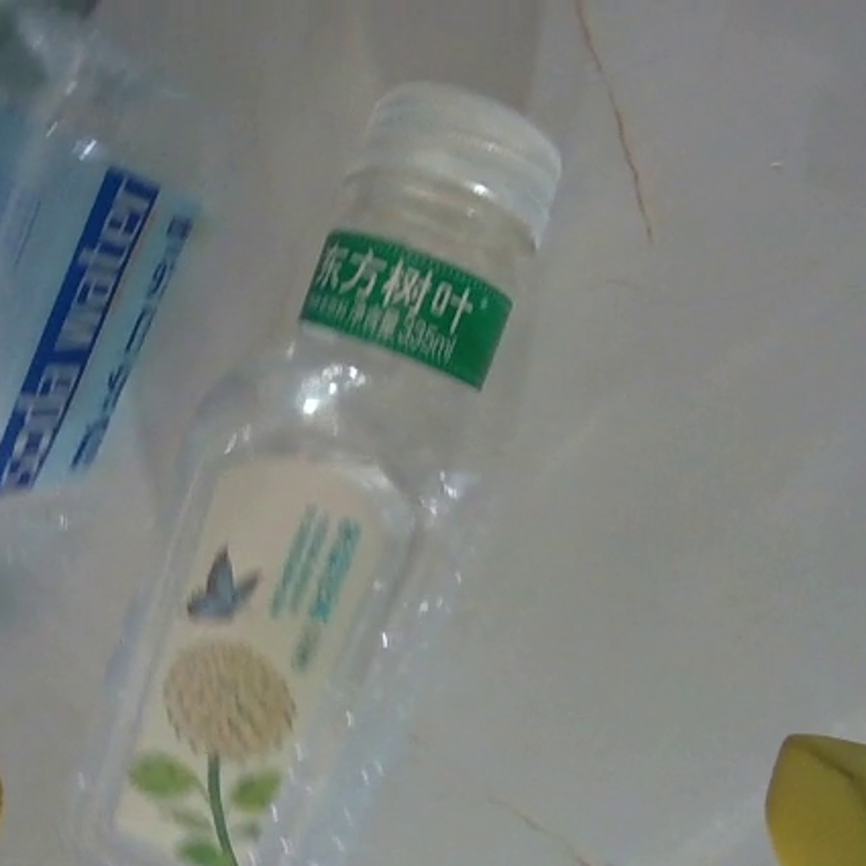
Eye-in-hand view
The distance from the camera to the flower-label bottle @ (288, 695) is 14.1 cm.
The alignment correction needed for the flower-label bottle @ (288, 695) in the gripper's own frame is 1.7 cm left and 2.4 cm down.
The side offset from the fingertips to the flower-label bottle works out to 1.7 cm left.
